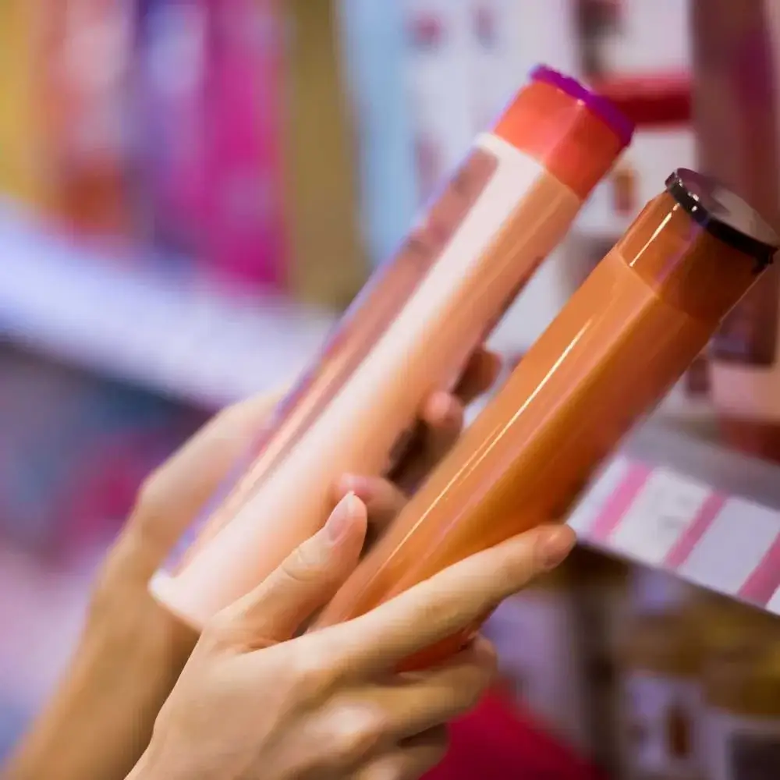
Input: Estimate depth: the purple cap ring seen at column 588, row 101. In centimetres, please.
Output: The purple cap ring seen at column 588, row 101 sits about 44.9 cm away.
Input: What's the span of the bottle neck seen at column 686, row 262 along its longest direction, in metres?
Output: I'd guess 0.041 m.
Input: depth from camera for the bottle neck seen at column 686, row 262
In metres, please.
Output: About 0.414 m from the camera.
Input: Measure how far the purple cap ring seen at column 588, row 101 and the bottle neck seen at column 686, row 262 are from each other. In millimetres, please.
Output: About 71 mm apart.
